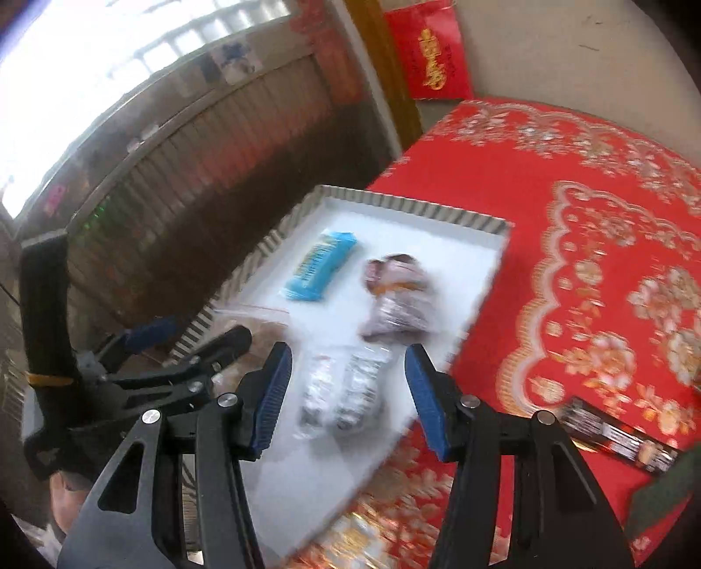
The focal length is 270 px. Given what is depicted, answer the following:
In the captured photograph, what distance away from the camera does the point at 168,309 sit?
0.397m

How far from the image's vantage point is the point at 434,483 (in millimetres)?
131

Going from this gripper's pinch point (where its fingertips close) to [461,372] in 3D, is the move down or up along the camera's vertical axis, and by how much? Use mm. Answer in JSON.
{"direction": "down", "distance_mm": 24}

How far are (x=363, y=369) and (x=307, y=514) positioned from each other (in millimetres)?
118

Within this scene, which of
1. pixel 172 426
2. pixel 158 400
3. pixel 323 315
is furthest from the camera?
pixel 323 315

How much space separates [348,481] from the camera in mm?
147

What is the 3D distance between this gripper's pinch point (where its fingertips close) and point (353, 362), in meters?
0.060

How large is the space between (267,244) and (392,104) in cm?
52.4

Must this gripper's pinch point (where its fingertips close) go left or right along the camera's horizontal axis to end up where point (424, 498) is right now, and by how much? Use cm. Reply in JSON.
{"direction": "right", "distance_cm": 4.8}

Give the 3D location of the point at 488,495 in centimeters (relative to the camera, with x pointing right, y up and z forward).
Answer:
(3.0, -4.5, 3.9)

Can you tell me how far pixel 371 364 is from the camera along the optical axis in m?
0.181

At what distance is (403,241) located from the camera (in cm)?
25.7

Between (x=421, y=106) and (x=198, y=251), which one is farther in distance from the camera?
(x=421, y=106)

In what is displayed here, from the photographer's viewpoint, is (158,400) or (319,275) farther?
(319,275)

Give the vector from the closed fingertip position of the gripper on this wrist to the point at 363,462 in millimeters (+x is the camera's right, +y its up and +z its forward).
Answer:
(10, -82, 23)

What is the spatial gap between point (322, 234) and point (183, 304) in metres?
0.309

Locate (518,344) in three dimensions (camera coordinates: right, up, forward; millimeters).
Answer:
(123, -42, 163)

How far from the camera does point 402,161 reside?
35.5 centimetres

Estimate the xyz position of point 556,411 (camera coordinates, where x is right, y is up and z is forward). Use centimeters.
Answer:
(13.9, -8.3, 12.4)

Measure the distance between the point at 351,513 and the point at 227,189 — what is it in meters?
0.469

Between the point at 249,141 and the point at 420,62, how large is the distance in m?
0.446

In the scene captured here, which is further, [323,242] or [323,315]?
[323,242]

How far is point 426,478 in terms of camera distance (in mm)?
135

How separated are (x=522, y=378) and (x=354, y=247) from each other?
198 millimetres

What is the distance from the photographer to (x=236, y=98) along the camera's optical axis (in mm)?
345

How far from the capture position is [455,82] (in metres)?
0.440

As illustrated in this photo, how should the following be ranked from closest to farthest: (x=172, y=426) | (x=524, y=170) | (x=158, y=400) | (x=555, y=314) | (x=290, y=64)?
(x=172, y=426) → (x=158, y=400) → (x=555, y=314) → (x=524, y=170) → (x=290, y=64)
